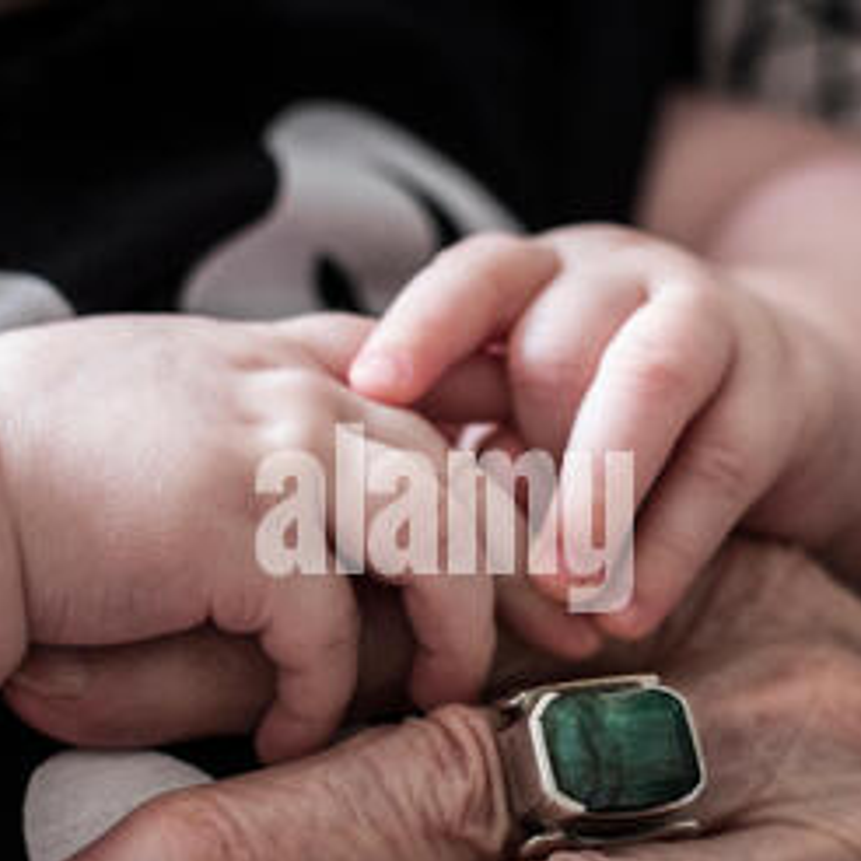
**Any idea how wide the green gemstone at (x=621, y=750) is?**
0.013m

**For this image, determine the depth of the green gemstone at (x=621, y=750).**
0.225m

